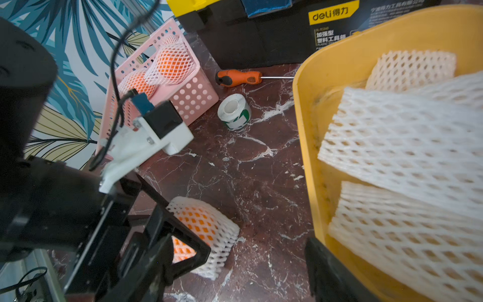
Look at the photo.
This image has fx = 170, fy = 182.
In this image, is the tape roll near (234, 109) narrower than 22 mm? no
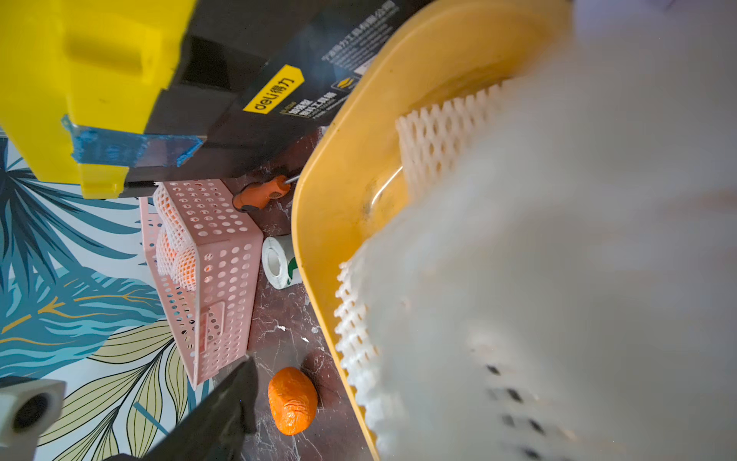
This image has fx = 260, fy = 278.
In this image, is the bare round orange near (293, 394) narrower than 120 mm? yes
